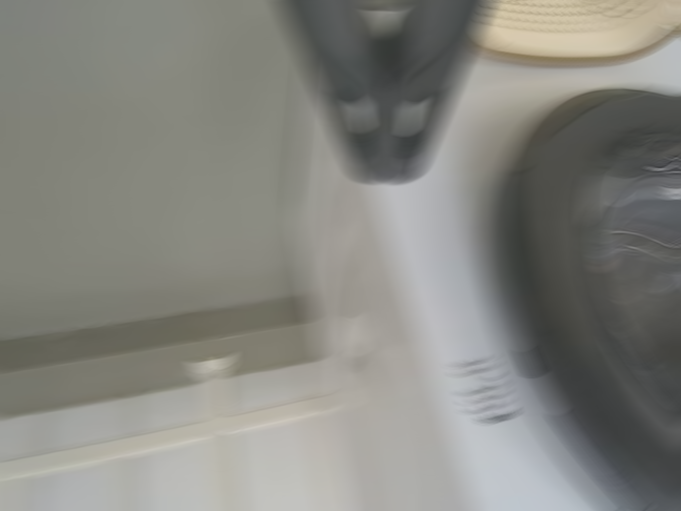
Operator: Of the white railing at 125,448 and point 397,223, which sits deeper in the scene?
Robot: The white railing at 125,448
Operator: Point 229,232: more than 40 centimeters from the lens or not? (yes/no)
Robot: Yes
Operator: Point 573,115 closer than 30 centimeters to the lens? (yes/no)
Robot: No
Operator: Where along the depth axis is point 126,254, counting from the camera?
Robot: Approx. 91.9 centimeters
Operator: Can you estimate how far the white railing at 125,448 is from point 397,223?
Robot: Approx. 89.5 centimeters
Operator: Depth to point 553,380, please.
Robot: Approx. 32.0 centimeters
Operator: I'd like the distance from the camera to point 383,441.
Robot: Approx. 46.9 centimeters
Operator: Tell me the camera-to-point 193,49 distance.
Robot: Approx. 59.6 centimeters
